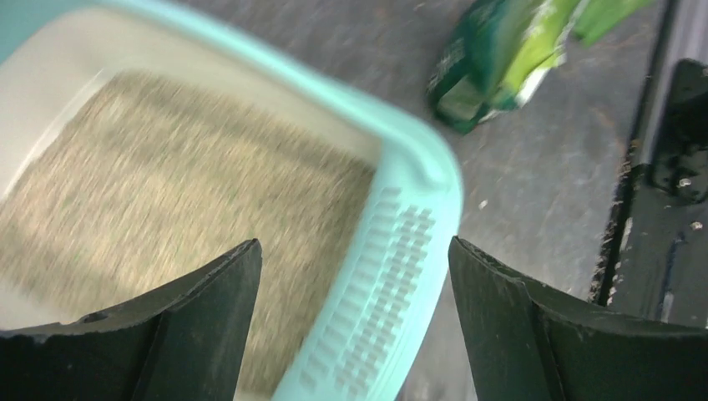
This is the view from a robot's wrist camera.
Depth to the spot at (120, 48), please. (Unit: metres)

0.395

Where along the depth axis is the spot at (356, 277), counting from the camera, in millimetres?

309

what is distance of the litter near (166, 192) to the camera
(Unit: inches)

15.9

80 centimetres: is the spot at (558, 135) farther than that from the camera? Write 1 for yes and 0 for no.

0

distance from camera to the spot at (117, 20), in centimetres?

34.2

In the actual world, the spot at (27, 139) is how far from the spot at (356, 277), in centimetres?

39.7

